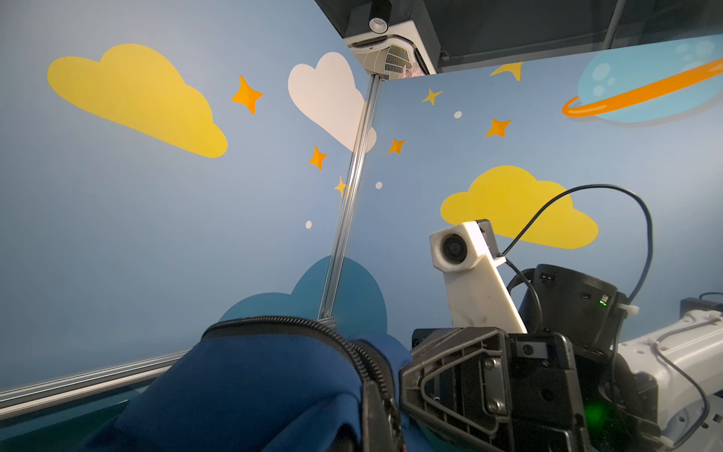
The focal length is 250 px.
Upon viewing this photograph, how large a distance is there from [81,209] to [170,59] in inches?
10.63

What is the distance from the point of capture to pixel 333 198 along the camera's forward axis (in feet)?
2.63

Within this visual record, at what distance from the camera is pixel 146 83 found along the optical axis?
1.368ft

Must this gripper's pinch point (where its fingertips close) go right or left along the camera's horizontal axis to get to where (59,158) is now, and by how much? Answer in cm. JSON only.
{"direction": "left", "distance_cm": 42.4}

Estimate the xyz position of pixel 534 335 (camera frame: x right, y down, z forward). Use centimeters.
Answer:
(11.2, 5.2, 15.7)

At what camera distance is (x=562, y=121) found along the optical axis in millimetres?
575

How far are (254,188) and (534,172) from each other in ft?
2.17

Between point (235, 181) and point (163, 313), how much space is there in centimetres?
29.1

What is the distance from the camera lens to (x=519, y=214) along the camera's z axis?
606mm

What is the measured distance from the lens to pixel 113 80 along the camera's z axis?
1.274ft

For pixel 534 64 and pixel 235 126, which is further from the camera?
pixel 534 64

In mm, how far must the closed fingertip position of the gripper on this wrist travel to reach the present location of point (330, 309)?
782

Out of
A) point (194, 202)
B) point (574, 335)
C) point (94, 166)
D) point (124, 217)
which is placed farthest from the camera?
point (194, 202)

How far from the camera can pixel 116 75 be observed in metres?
0.39

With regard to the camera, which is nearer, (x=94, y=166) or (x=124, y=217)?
(x=94, y=166)

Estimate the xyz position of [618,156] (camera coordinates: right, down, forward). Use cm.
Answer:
(54.5, -17.5, 52.5)

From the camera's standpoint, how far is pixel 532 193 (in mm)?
595

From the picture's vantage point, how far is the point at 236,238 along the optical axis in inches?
23.21

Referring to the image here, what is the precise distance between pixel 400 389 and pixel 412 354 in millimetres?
25

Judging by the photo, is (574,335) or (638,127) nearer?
(574,335)

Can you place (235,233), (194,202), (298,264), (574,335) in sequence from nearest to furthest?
(574,335)
(194,202)
(235,233)
(298,264)

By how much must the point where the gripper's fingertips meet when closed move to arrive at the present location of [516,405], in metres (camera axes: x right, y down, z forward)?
(0.093, 0.034, 0.051)

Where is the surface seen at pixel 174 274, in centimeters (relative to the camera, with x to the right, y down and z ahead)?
(-36.4, 5.3, 50.8)

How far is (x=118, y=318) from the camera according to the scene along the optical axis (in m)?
0.45

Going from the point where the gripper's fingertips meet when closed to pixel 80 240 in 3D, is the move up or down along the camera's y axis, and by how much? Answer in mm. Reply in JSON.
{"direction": "up", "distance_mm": 61}

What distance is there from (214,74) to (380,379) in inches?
23.56

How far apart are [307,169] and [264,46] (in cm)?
26.6
